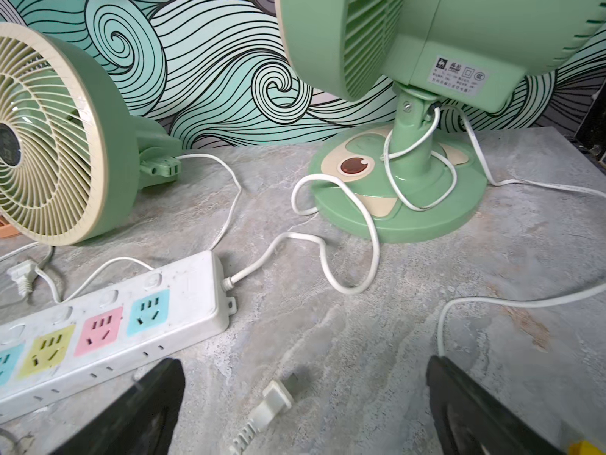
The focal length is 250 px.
(1) Does pixel [152, 286] or the green desk fan seen at [420, 48] sit farther from the camera? Answer in a sentence.
Solution: It would be pixel [152, 286].
(2) How far is the white power strip seen at [87, 327] from me, looking through this camera? Tell me briefly.
Solution: Around 234 mm.
(3) For this image, determine the depth of pixel [597, 209]. Answer in a sentence.
Solution: It's about 273 mm away.
